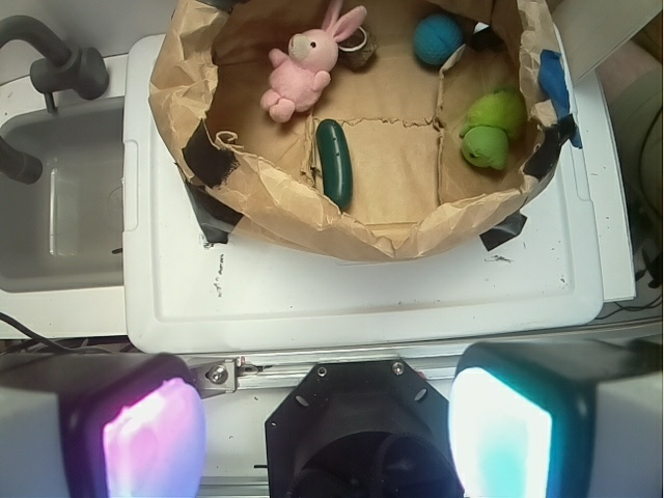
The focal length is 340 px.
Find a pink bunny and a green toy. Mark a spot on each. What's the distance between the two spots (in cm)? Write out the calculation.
Pink bunny: at (301, 75), depth ~ 26.5 cm
Green toy: at (494, 123), depth ~ 26.1 cm
Gap across the image ~ 15.6 cm
Depth gap = 26.5 - 26.1 = 0.4 cm
Distance = sqrt(gap across the image**2 + depth gap**2) = sqrt(15.6**2 + 0.4**2) = 15.6 cm
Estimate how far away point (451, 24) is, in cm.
26.2
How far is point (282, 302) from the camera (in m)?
0.282
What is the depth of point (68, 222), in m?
0.348
